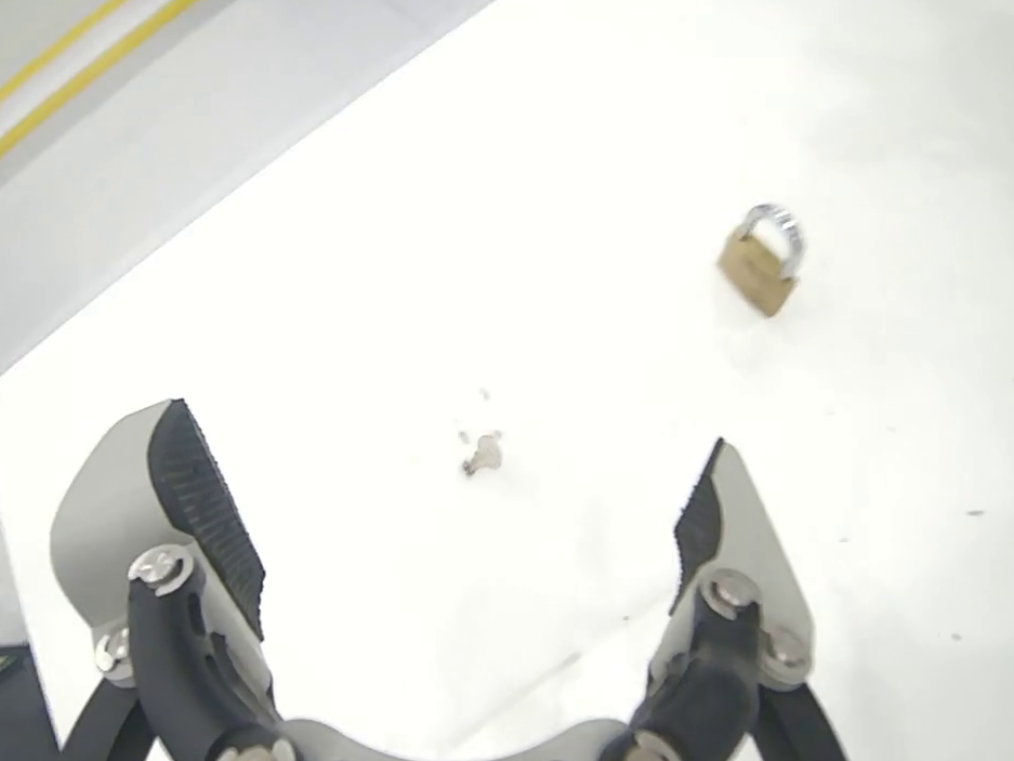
the small brass padlock grip opening: 0.041 m
the small brass padlock distance from lens: 0.269 m
